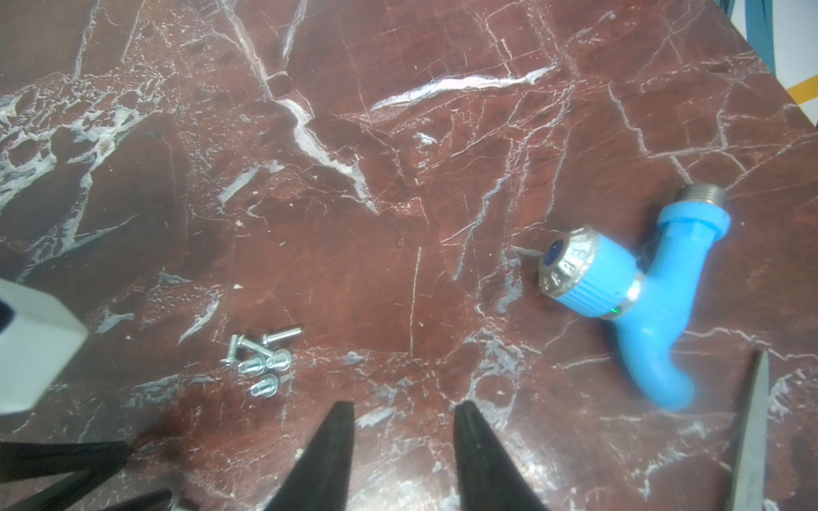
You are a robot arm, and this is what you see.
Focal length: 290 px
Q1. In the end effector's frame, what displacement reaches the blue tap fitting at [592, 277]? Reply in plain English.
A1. 87 mm to the right, 18 mm up and 53 mm forward, gripper frame.

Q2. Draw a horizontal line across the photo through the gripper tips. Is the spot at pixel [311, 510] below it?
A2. Yes.

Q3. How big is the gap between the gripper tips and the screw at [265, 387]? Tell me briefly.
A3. Approximately 108 mm.

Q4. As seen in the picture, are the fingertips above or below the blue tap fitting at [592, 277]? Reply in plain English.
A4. In the picture, the fingertips are below the blue tap fitting at [592, 277].

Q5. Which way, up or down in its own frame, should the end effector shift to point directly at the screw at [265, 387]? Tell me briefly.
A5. The gripper should go down.

